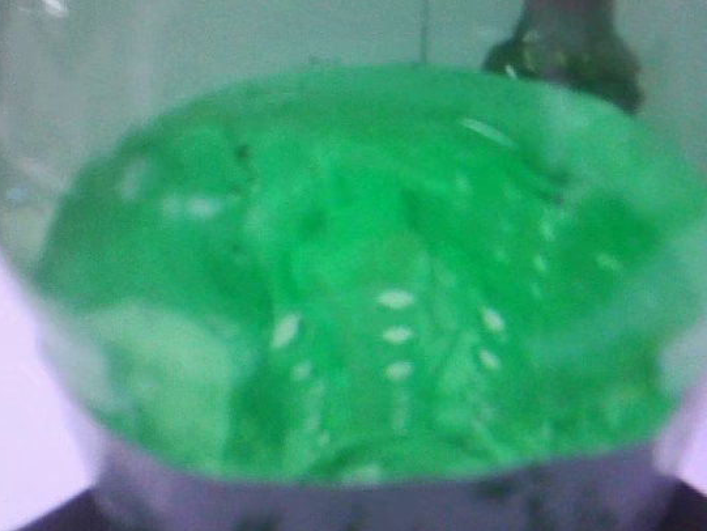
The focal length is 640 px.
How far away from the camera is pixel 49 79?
311 millimetres

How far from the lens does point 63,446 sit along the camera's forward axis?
27.2 centimetres

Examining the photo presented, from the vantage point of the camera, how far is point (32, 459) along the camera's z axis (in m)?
0.266

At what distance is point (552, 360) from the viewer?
0.839 feet

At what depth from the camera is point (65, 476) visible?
25.9 cm

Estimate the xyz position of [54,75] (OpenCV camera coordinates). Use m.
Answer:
(-0.143, -0.091, 0.311)

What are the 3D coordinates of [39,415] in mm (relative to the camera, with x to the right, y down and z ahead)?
(-135, 64, 286)

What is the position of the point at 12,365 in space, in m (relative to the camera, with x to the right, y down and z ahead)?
(-0.160, 0.047, 0.311)

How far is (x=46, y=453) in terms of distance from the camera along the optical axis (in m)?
0.269

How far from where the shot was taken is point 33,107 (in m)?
0.314

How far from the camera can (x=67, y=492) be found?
254 mm

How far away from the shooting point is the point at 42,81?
31.1 cm
